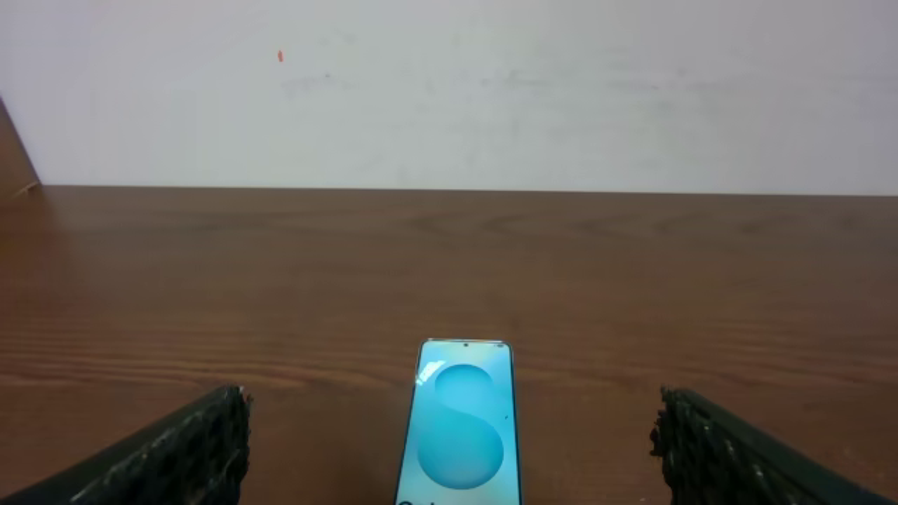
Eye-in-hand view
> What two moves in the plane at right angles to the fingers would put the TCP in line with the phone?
0.4 centimetres right / 15.0 centimetres down
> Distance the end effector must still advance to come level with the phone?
11.6 centimetres
